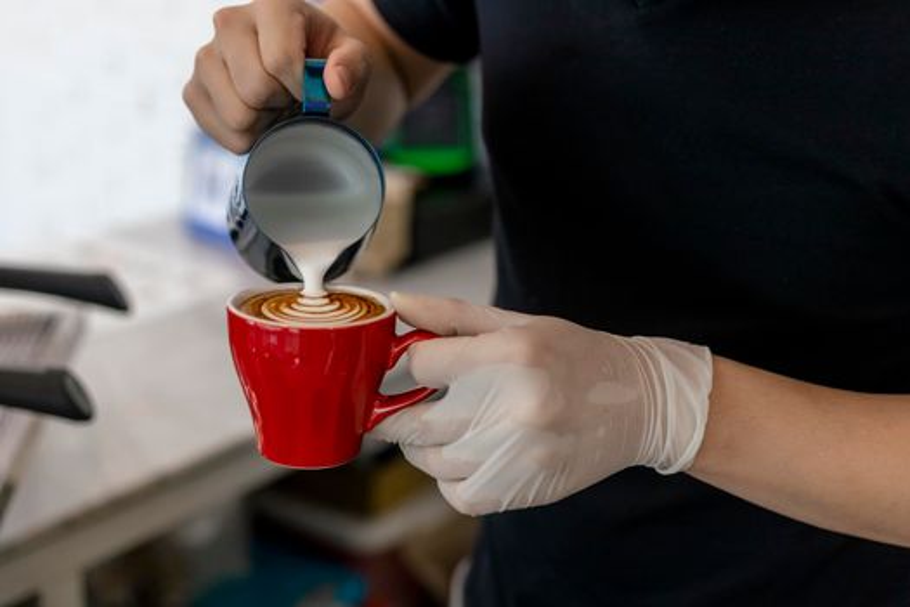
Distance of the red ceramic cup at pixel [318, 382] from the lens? 799 mm.
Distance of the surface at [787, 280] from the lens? 904 mm.
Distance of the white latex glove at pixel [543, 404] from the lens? 781 mm.
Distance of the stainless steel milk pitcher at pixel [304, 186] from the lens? 842 mm.
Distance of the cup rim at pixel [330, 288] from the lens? 855 mm.
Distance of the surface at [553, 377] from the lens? 787 mm.
